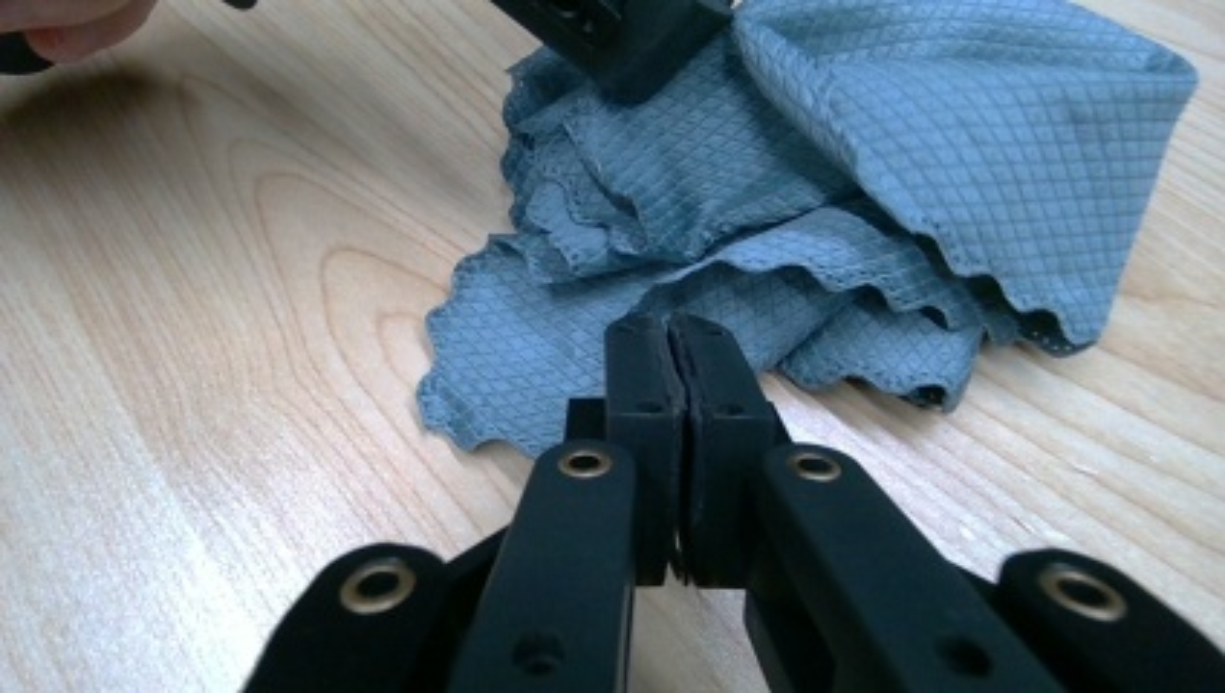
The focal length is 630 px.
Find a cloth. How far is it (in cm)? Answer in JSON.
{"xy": [871, 192], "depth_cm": 10.1}
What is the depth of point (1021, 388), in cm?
11.9
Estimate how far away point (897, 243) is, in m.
0.10
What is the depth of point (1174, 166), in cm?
15.1
